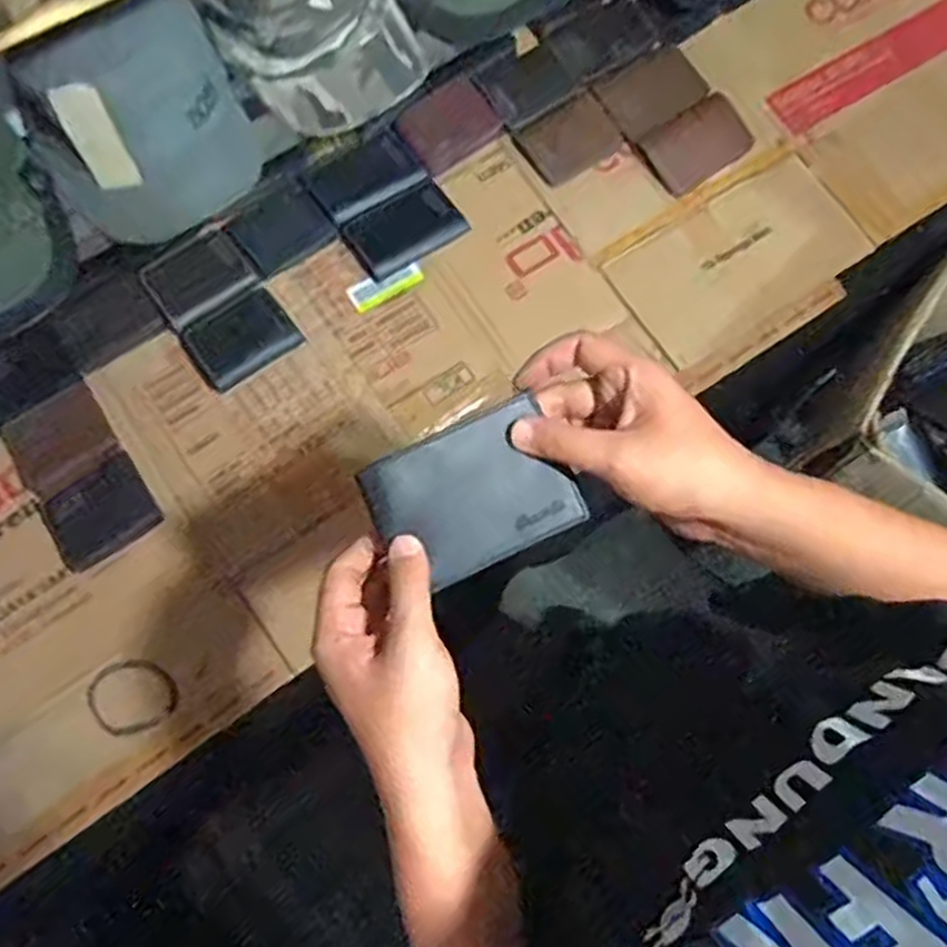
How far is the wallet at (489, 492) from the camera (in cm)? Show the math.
Opposite edges: (362, 498), (540, 413)
Actual size ~ 11.4 cm
Apparent size = sqrt((540 - 362)**2 + (498 - 413)**2) = 197 px
Focal length ~ 800 px
Distance from the camera = focal length * actual size / apparent size = 800 * 11.4 / 197 = 46.3 cm
